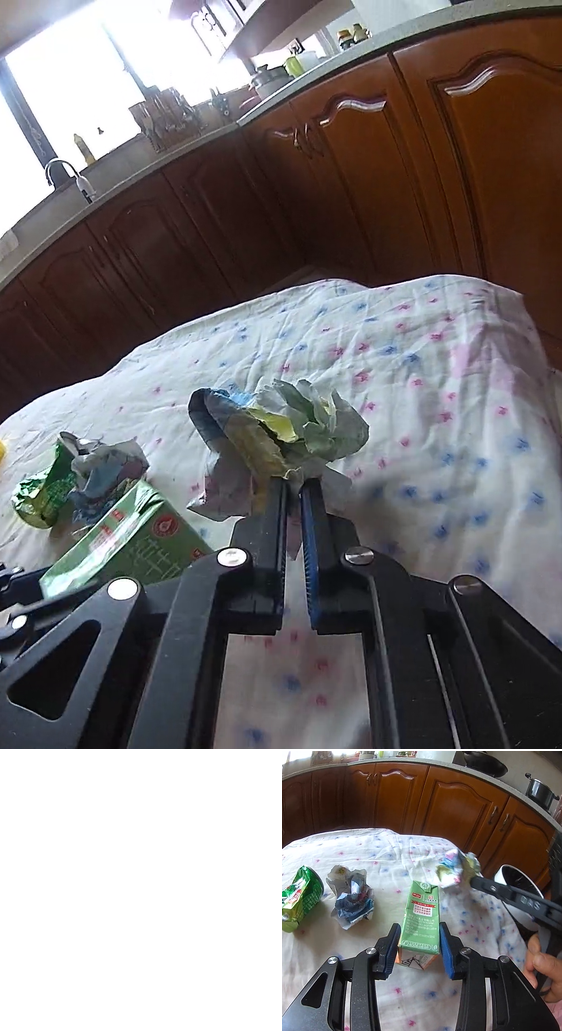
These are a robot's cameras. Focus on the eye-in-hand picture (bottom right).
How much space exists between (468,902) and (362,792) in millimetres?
1163

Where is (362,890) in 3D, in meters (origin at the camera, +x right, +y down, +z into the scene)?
(-0.070, -0.001, 0.148)

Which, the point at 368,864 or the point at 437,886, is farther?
the point at 368,864

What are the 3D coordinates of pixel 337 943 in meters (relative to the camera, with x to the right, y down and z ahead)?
(-0.097, 0.060, 0.122)

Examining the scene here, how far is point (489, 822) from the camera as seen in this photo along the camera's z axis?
1.805 feet

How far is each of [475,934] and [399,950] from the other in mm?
128

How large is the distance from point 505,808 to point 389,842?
1.959 ft

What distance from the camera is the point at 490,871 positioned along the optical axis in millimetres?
709

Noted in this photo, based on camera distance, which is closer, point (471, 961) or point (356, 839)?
point (471, 961)

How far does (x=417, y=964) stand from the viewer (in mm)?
110

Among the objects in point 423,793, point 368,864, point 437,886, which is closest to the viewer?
point 437,886

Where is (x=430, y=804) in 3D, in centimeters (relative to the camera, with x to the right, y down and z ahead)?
(5.7, -50.5, 65.3)

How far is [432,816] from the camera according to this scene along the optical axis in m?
0.698

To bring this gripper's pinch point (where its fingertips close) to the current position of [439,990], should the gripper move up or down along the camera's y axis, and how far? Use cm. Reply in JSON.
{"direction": "down", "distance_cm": 7.4}

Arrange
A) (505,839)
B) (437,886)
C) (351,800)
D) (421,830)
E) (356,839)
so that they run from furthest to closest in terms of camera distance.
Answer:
1. (351,800)
2. (421,830)
3. (505,839)
4. (356,839)
5. (437,886)

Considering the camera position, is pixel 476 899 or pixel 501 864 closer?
pixel 476 899

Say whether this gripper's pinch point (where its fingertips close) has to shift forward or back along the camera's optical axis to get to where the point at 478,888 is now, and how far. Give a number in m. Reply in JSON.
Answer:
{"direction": "forward", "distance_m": 0.040}

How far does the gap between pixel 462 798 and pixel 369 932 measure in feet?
2.368

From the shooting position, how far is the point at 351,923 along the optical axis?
123mm

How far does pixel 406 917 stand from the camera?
4.41 inches

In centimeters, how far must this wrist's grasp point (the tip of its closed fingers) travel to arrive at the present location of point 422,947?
3.8

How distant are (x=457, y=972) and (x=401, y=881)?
0.167 metres

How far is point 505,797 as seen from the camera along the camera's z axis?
16.57 inches

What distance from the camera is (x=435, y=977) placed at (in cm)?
12.7

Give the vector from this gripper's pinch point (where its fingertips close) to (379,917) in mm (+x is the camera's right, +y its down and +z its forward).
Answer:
(-49, -4, 29)

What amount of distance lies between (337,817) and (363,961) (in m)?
1.503

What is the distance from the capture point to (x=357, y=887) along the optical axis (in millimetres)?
134
